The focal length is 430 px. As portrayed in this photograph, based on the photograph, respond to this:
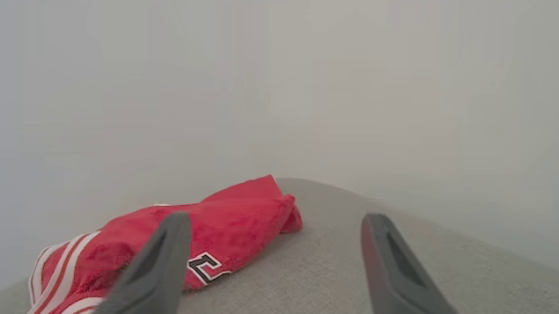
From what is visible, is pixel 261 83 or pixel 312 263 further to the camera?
pixel 261 83

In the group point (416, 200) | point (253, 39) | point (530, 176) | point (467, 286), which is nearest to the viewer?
point (467, 286)

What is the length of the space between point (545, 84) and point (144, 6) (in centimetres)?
70.6

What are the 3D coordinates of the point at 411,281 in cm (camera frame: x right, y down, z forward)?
(2.7, 2.5, 8.7)

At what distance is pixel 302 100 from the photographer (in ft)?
2.612

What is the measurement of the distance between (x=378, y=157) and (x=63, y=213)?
60.2cm

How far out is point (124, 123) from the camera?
873 mm

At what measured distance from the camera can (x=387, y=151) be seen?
26.61 inches

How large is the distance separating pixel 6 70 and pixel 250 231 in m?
0.603

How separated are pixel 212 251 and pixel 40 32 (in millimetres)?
606

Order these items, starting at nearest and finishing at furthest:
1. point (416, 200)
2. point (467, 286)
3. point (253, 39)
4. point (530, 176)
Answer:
1. point (467, 286)
2. point (530, 176)
3. point (416, 200)
4. point (253, 39)

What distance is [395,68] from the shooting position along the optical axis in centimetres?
61.5

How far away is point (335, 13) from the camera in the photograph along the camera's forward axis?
66.8cm

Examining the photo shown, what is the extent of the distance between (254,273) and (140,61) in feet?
2.039

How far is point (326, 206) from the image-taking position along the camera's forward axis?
0.502m

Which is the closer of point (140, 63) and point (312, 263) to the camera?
point (312, 263)

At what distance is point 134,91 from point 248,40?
0.819 feet

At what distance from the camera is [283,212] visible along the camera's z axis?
0.400m

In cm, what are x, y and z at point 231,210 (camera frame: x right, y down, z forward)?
(-4.3, 4.9, 39.5)

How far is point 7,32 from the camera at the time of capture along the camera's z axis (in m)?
0.730

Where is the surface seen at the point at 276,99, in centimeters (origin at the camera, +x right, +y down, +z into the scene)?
(-0.5, -11.1, 85.1)

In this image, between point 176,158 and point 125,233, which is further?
point 176,158

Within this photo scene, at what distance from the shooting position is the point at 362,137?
2.320ft
